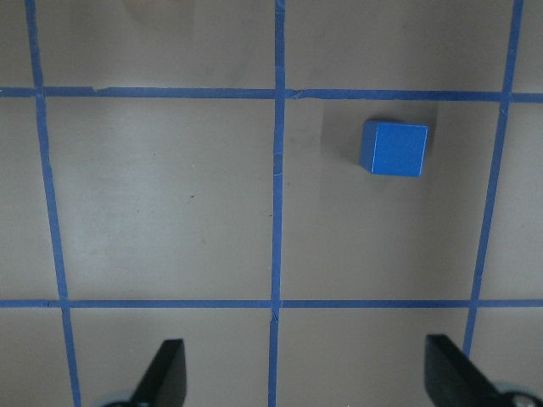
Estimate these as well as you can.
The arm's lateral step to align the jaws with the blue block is one hundred two millimetres to the right.
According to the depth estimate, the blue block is three hundred seventy-six millimetres from the camera.
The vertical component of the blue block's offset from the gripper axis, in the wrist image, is eighty-five millimetres up.
